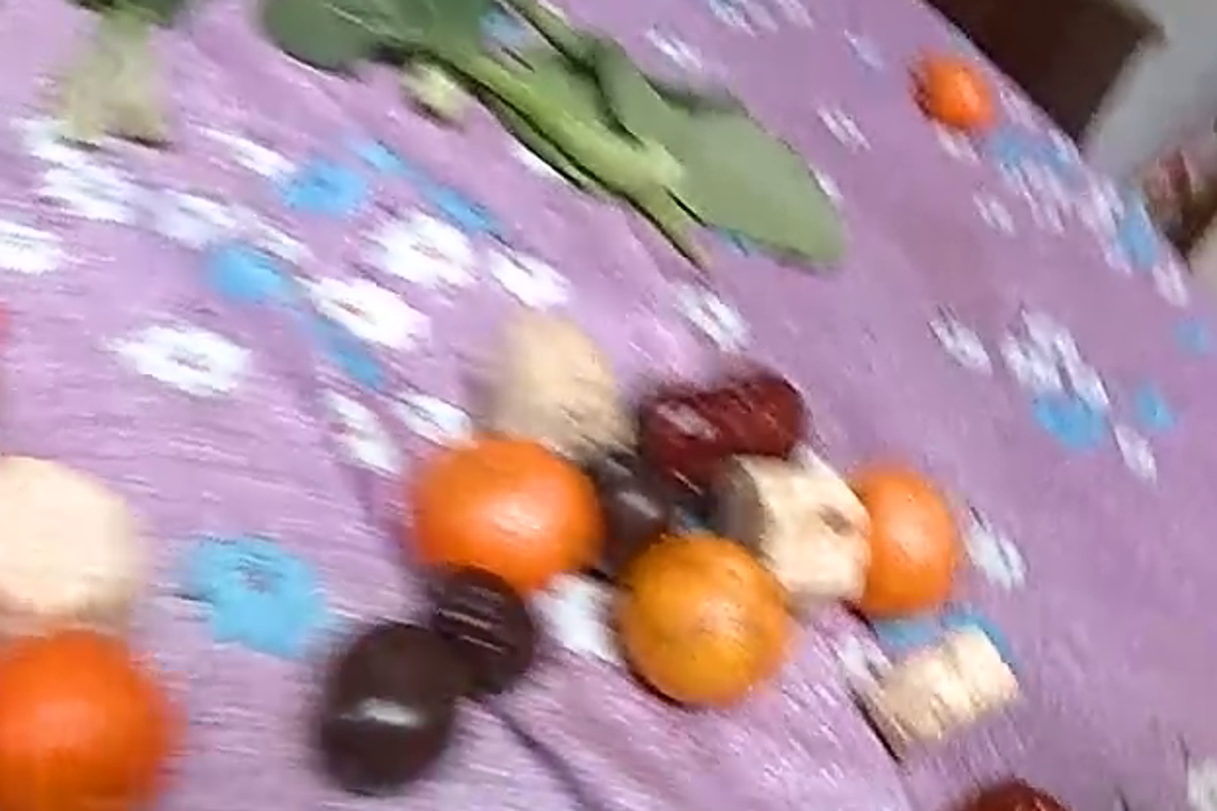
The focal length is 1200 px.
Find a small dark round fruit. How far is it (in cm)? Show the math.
Location: (391, 702)
Endpoints: (362, 791), (415, 624)
Size in pixels = √((415 − 362)² + (791 − 624)²) = 175 px
Actual size ≈ 2.9 cm
Depth = focal length × actual size ÷ size in pixels = 1200 × 2.9 ÷ 175 = 19.9 cm
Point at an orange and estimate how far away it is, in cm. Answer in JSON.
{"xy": [65, 728], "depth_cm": 15.7}
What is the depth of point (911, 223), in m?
0.441
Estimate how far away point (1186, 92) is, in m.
1.431
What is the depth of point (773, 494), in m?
0.238
